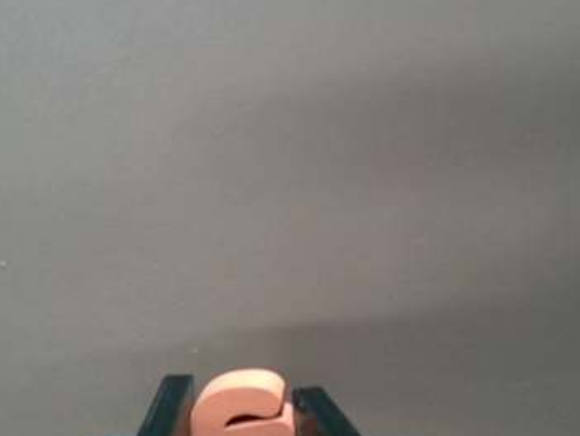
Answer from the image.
the surface at (14, 19) depth from viewpoint - 18.3 cm
camera-to-surface at (296, 22) distance - 17.5 cm
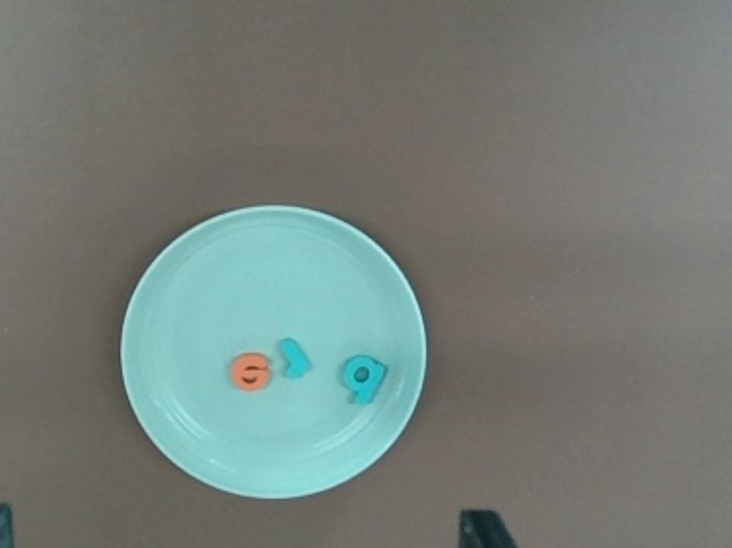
the surface at (356, 489) depth from viewpoint - 54.5 cm
camera-to-surface at (79, 170) distance - 48.7 cm
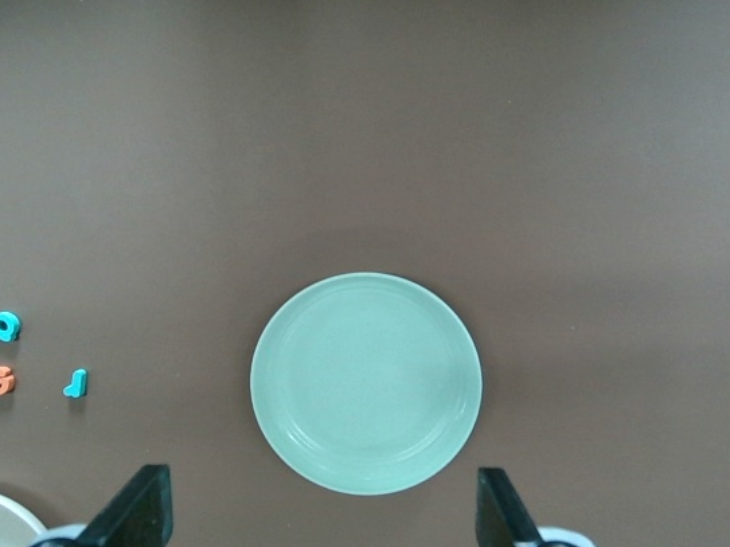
the surface at (133, 268) depth from viewpoint - 47.1 cm
camera-to-surface at (132, 246) distance - 46.9 cm
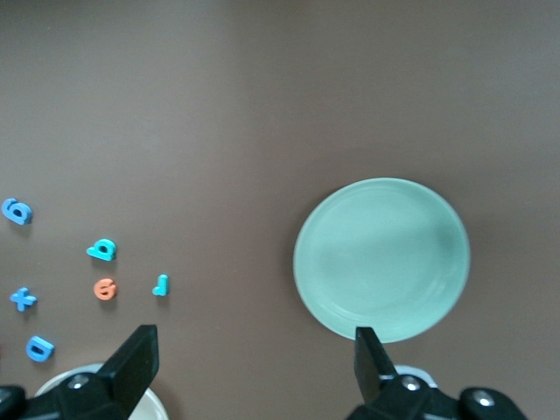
the surface at (103, 295) depth from viewpoint - 43.6 cm
camera-to-surface at (80, 312) distance - 45.1 cm
